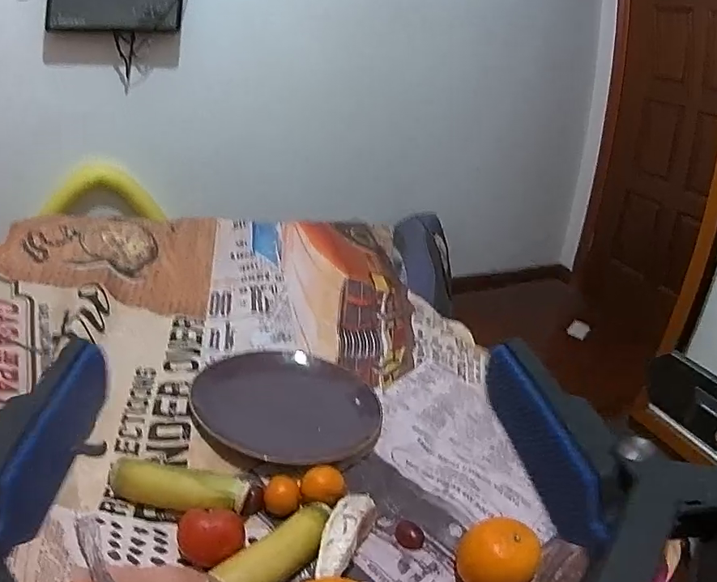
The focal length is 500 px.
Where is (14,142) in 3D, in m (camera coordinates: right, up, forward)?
(-1.010, 0.407, 1.164)

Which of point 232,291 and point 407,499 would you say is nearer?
point 407,499

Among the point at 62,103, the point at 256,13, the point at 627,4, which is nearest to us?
the point at 62,103

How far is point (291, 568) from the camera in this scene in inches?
12.48

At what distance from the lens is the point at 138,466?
35.9 centimetres

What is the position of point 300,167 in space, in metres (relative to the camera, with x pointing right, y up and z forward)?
(-0.189, 0.411, 1.611)

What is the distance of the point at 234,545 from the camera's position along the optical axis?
31.7 centimetres

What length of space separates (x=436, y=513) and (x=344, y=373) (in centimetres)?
21.2

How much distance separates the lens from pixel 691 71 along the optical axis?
158.2 cm

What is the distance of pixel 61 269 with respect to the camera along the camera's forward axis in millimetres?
599

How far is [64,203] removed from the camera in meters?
1.28

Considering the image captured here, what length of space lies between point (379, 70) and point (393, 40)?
118mm

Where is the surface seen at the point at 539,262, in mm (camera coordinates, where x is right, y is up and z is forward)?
(916, 117, 2396)

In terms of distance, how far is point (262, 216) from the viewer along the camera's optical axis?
1.64m

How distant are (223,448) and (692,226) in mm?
2025

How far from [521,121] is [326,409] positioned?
5.922 feet

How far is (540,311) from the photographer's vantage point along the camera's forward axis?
2.12m

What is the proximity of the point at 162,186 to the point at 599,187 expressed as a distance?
1914mm

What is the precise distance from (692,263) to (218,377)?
1266 millimetres

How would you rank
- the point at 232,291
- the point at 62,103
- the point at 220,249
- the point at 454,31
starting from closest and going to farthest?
the point at 232,291
the point at 220,249
the point at 62,103
the point at 454,31

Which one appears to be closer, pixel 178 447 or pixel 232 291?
pixel 178 447

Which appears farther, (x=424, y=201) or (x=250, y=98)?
(x=424, y=201)

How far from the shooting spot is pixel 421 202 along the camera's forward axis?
189.5 centimetres
